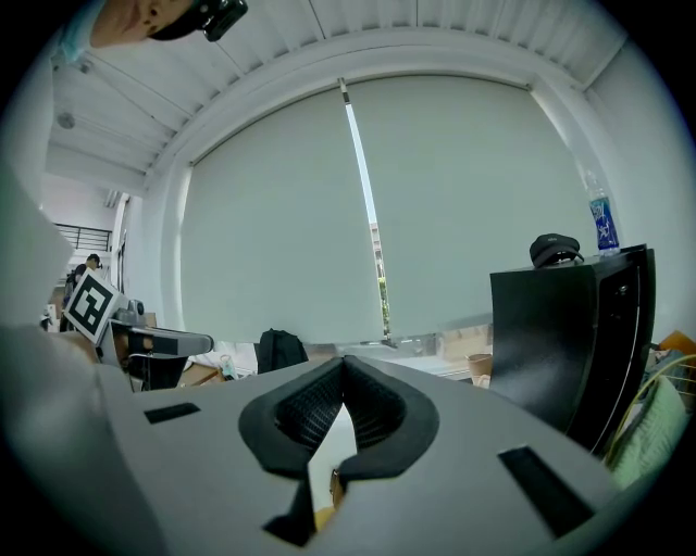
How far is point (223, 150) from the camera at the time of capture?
1.075 metres

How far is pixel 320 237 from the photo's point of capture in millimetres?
861

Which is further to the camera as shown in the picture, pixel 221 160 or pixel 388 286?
pixel 221 160

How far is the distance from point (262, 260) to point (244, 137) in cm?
116.0

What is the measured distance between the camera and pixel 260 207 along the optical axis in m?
0.947

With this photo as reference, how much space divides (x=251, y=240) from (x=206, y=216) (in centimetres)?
63.3

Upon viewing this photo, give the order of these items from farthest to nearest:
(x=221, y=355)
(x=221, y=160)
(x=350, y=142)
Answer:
(x=221, y=160), (x=221, y=355), (x=350, y=142)

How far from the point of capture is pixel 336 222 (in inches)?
33.20

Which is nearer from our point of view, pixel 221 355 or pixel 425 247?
pixel 425 247

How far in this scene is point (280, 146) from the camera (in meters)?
0.935

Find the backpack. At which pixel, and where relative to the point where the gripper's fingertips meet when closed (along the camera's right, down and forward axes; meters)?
[281,350], offset (-0.355, 0.368, 0.708)

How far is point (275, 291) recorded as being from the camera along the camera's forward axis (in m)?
0.912

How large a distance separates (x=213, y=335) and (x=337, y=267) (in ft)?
3.712

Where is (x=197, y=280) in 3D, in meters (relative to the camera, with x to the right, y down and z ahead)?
(-1.239, 0.059, 1.076)

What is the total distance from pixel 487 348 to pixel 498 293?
81.4cm

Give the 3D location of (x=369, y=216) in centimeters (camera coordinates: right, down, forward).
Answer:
(11.2, -29.1, 80.2)

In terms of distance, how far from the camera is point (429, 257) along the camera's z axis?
72.6 centimetres

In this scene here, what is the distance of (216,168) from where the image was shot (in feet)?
3.534
